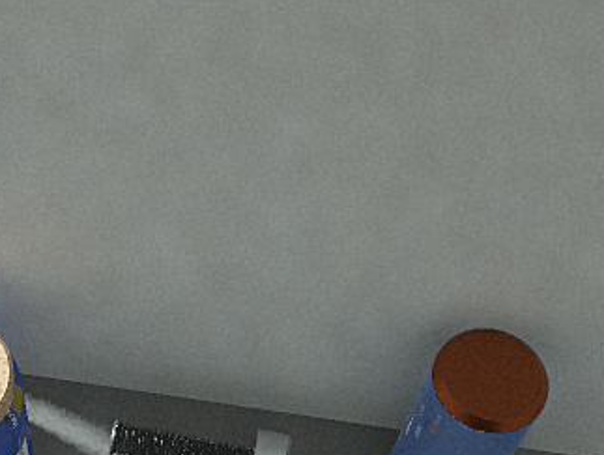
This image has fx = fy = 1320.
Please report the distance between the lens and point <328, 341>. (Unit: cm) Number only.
66.4
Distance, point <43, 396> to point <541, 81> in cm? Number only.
36.3
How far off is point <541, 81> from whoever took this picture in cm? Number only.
48.4
